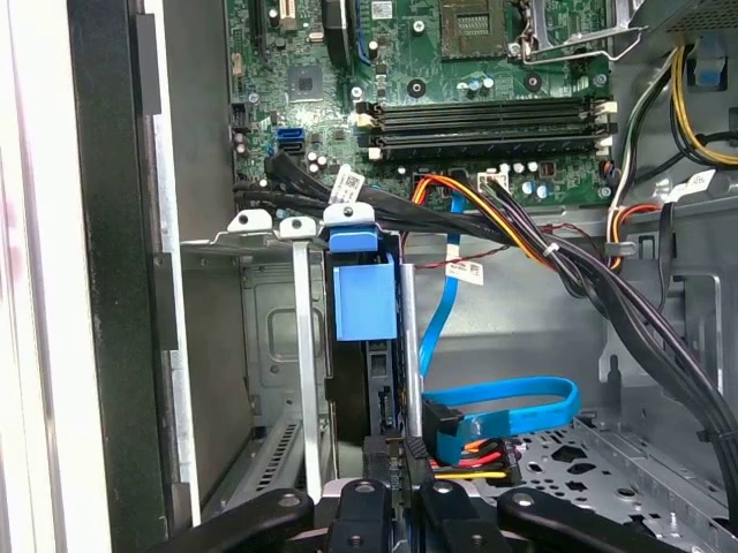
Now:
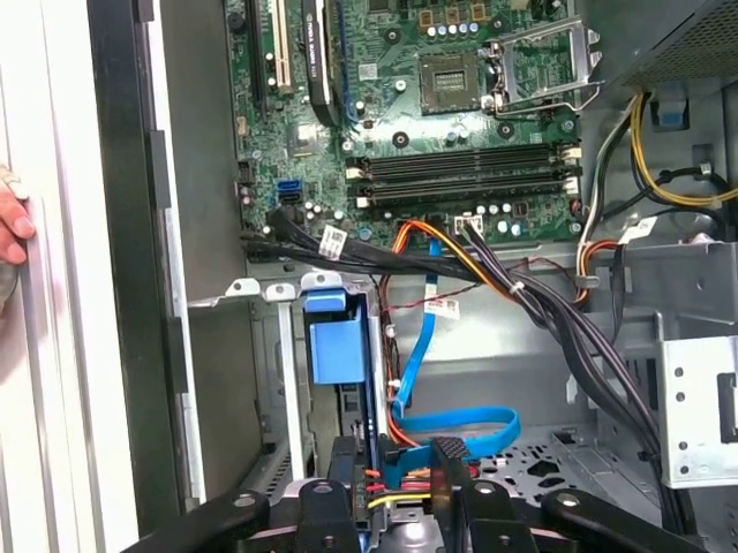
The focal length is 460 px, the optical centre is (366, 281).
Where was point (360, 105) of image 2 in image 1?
[373, 45]
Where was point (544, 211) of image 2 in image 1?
[572, 173]
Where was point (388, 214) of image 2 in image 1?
[401, 170]
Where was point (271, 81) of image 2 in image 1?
[273, 13]
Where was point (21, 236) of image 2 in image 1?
out of view
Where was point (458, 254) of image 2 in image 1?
[486, 210]
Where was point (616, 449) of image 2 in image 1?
[645, 433]
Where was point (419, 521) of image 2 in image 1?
hidden
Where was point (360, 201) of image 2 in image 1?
[372, 151]
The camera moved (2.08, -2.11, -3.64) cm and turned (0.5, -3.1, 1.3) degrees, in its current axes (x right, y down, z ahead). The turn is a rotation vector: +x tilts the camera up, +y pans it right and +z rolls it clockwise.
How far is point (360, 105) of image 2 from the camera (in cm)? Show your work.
Same point in image 1: (373, 45)
Lens distortion: small
Without the rotation = (373, 45) rotated by (-0.5, 3.1, -1.3) degrees = (393, 49)
Parallax in y = 49 - 105 = -56 px
Pixels from centre = 49 - 281 = -232 px
Depth = (focal length * move down - pixels from centre * move ahead) / parallax = (460 * (-2.11) - (-232) * (-3.64)) / (-56) = (-970.6 - 844.48) / (-56) = -1815.08 / (-56) = 32.4 cm
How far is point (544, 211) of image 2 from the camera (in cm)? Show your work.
Same point in image 1: (572, 173)
Lens distortion: small
Without the rotation = (572, 173) rotated by (-0.5, 3.1, -1.3) degrees = (600, 169)
Parallax in x = 600 - 544 = 56 px
Pixels from centre = 600 - 366 = 234 px
Depth = (focal length * move right - pixels from centre * move ahead) / parallax = (460 * 2.08 - 234 * (-3.64)) / 56 = (956.8 - (-851.76)) / 56 = 1808.56 / 56 = 32.3 cm
